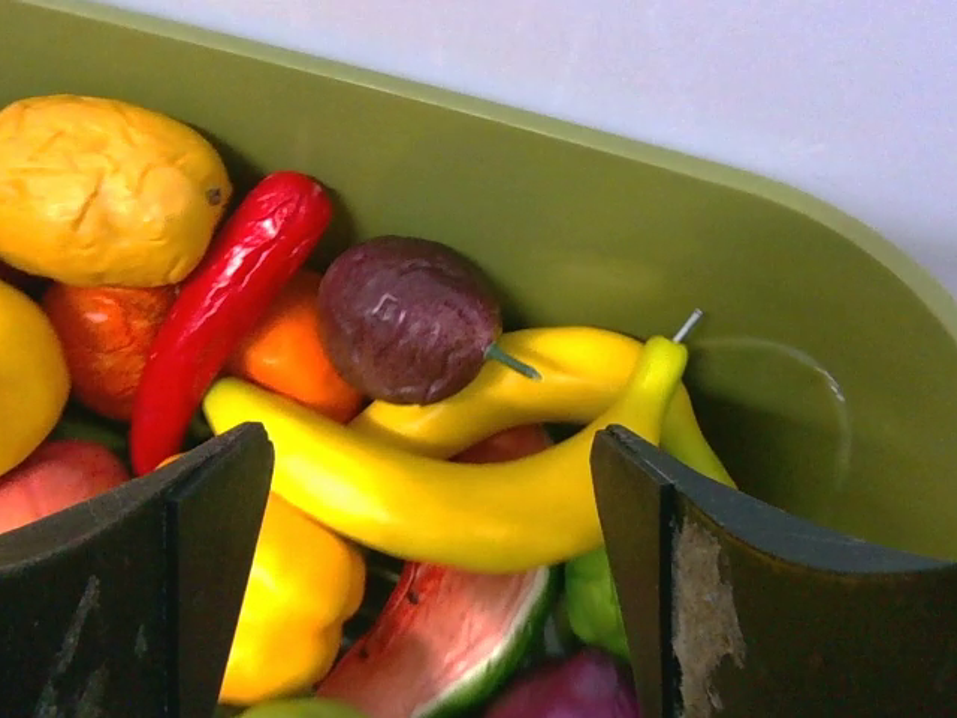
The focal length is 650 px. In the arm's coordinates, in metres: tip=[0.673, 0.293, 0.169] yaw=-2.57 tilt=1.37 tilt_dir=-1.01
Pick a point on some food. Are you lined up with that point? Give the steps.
Food: pixel (91, 186)
Where the gripper would land if lowered straight down: (432, 510)
Offset right in the image ≈ -0.096 m
Offset up in the image ≈ 0.075 m
Image right, in the arm's axes = (cos(yaw), sin(yaw)) = (cos(-2.57), sin(-2.57)) = (-0.841, -0.541)
Image up, in the arm's axes = (-sin(yaw), cos(yaw)) = (0.541, -0.841)
Move = offset right × image right + offset up × image up = -0.096 × (-0.841, -0.541) + 0.075 × (0.541, -0.841) = (0.121, -0.011) m
Target = tip + move = (0.673, 0.293) + (0.121, -0.011) = (0.794, 0.282) m
Length of the move = √(0.121² + (-0.011)²) = 0.121 m
Lined up (within 0.02 m)? 0.121 ≥ 0.02, so no
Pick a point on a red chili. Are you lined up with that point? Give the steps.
Red chili: pixel (272, 231)
Where the gripper would land if lowered straight down: (432, 510)
Offset right in the image ≈ -0.051 m
Offset up in the image ≈ 0.079 m
Image right, in the arm's axes = (cos(yaw), sin(yaw)) = (cos(-2.57), sin(-2.57)) = (-0.841, -0.541)
Image up, in the arm's axes = (-sin(yaw), cos(yaw)) = (0.541, -0.841)
Move = offset right × image right + offset up × image up = -0.051 × (-0.841, -0.541) + 0.079 × (0.541, -0.841) = (0.086, -0.039) m
Target = tip + move = (0.673, 0.293) + (0.086, -0.039) = (0.759, 0.254) m
Length of the move = √(0.086² + (-0.039)²) = 0.094 m
Lined up (within 0.02 m)? 0.094 ≥ 0.02, so no
